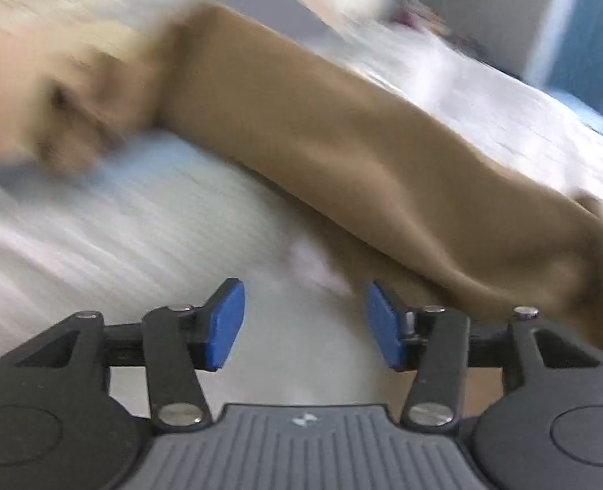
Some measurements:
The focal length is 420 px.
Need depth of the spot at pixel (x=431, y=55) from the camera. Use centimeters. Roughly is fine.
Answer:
58 centimeters.
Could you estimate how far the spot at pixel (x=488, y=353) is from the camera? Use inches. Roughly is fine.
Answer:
4 inches.
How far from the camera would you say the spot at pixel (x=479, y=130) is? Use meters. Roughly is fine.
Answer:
0.60 meters.
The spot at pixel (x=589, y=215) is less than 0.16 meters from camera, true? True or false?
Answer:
False.
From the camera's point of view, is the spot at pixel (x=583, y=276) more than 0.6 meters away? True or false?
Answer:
False.
